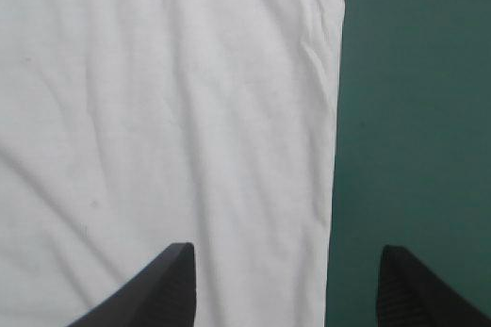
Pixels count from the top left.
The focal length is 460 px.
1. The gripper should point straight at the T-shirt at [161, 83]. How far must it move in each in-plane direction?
74 mm left, then 15 mm up
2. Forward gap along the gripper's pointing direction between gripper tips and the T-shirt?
Around 172 mm
